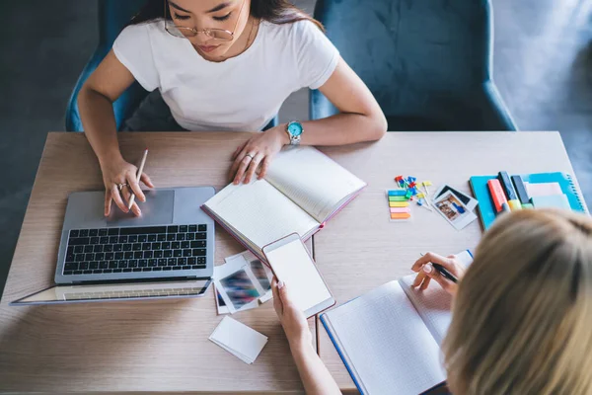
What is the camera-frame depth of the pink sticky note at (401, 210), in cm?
129.5
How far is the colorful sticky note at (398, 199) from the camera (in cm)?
131.3
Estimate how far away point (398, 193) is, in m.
1.324
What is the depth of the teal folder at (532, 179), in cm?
132.8
